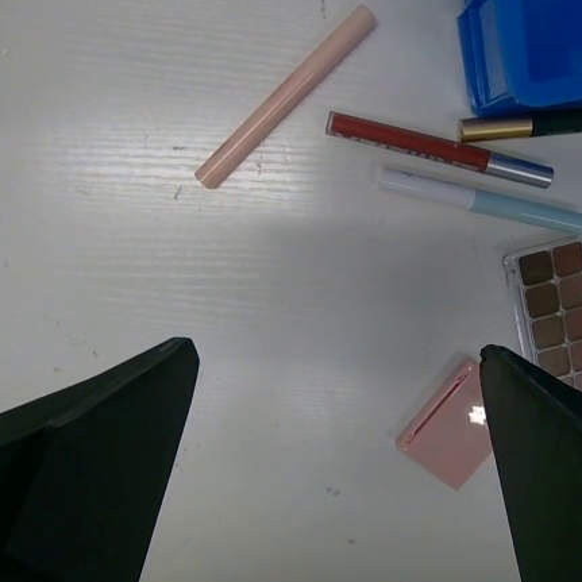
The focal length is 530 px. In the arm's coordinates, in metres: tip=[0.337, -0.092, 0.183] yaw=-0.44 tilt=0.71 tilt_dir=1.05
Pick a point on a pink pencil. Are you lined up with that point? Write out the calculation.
Pink pencil: pixel (351, 31)
Spot straight below the gripper: (327, 273)
Gap right in the picture ≈ 0.013 m
Gap up in the picture ≈ 0.133 m
Picture right, in the arm's axes = (cos(yaw), sin(yaw)) = (cos(-0.44), sin(-0.44)) = (0.905, -0.426)
Picture up, in the arm's axes = (-sin(yaw), cos(yaw)) = (0.426, 0.905)
Move = gap right × picture right + gap up × picture up = 0.013 × (0.905, -0.426) + 0.133 × (0.426, 0.905) = (0.068, 0.115) m
Target = tip + move = (0.337, -0.092) + (0.068, 0.115) = (0.405, 0.023) m
Distance to move = √(0.068² + 0.115²) = 0.134 m
Lined up (within 0.02 m)? 0.134 ≥ 0.02, so no
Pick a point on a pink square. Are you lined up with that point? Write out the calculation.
Pink square: pixel (447, 440)
Spot straight below the gripper: (327, 273)
Gap right in the picture ≈ 0.075 m
Gap up in the picture ≈ -0.107 m
Picture right, in the arm's axes = (cos(yaw), sin(yaw)) = (cos(-0.44), sin(-0.44)) = (0.905, -0.426)
Picture up, in the arm's axes = (-sin(yaw), cos(yaw)) = (0.426, 0.905)
Move = gap right × picture right + gap up × picture up = 0.075 × (0.905, -0.426) + (-0.107) × (0.426, 0.905) = (0.022, -0.129) m
Target = tip + move = (0.337, -0.092) + (0.022, -0.129) = (0.359, -0.221) m
Distance to move = √(0.022² + (-0.129)²) = 0.131 m
Lined up (within 0.02 m)? 0.131 ≥ 0.02, so no
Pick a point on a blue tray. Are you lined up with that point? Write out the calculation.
Blue tray: pixel (552, 33)
Spot straight below the gripper: (327, 273)
Gap right in the picture ≈ 0.125 m
Gap up in the picture ≈ 0.135 m
Picture right, in the arm's axes = (cos(yaw), sin(yaw)) = (cos(-0.44), sin(-0.44)) = (0.905, -0.426)
Picture up, in the arm's axes = (-sin(yaw), cos(yaw)) = (0.426, 0.905)
Move = gap right × picture right + gap up × picture up = 0.125 × (0.905, -0.426) + 0.135 × (0.426, 0.905) = (0.171, 0.069) m
Target = tip + move = (0.337, -0.092) + (0.171, 0.069) = (0.508, -0.023) m
Distance to move = √(0.171² + 0.069²) = 0.184 m
Lined up (within 0.02 m)? 0.184 ≥ 0.02, so no
